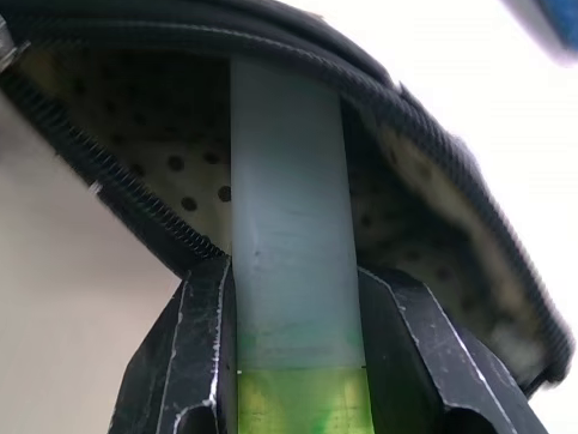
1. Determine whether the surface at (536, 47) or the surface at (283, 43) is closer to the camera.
the surface at (283, 43)
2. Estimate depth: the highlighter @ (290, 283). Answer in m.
~0.086 m
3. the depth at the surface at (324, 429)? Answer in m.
~0.077 m
